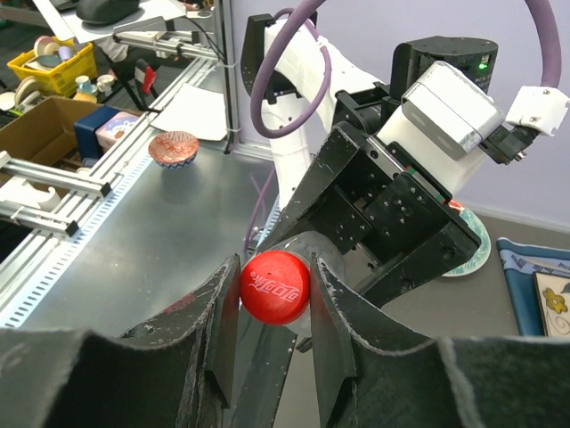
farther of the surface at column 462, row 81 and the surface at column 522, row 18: the surface at column 522, row 18
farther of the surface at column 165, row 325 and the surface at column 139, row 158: the surface at column 139, row 158
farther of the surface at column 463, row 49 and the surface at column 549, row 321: the surface at column 549, row 321
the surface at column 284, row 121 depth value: 52.7 centimetres
